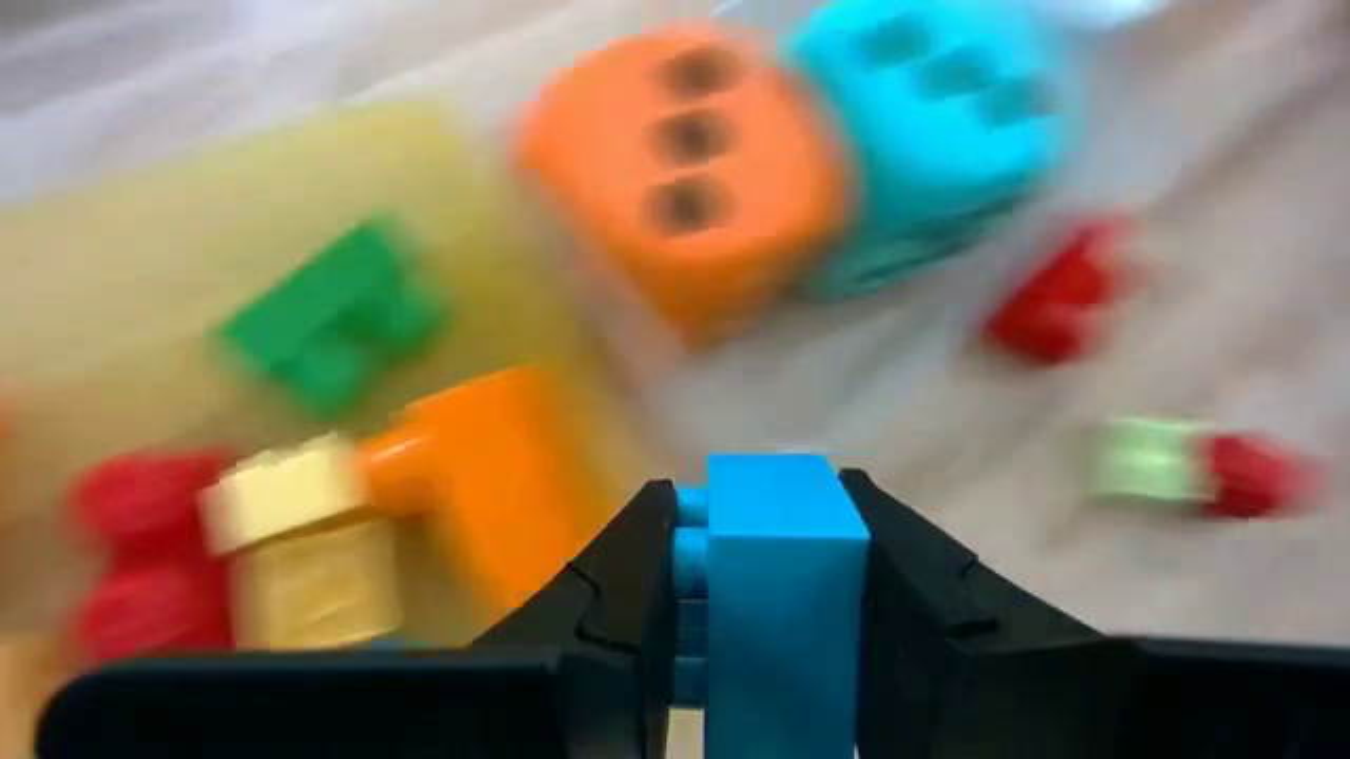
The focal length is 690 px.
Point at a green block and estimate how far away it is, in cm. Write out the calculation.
Location: (344, 319)
Edge pixels: (268, 377), (413, 272)
Apparent size = sqrt((413 - 268)**2 + (377 - 272)**2) = 179 px
Physical size ~ 5.3 cm
Distance from the camera = focal length * physical size / apparent size = 690 * 5.3 / 179 = 20.4 cm
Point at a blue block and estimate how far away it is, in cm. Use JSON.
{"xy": [785, 523], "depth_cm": 8.3}
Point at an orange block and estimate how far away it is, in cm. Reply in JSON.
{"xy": [682, 154], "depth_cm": 18.7}
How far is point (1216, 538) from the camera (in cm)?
28.4
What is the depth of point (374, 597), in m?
0.195
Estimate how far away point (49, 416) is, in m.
0.214
